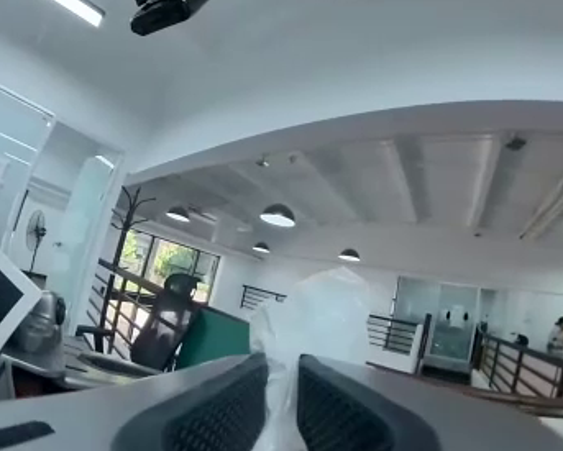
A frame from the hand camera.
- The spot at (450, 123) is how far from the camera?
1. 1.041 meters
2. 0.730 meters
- 1. 1.041 meters
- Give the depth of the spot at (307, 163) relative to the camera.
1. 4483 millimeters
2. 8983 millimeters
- 1. 4483 millimeters
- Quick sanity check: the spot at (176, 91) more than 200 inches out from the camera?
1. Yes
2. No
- 2. No
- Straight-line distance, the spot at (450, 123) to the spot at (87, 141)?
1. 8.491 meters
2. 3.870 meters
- 2. 3.870 meters
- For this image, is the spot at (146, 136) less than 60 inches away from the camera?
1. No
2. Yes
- 1. No
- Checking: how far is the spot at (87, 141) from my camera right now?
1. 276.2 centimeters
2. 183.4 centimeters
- 1. 276.2 centimeters
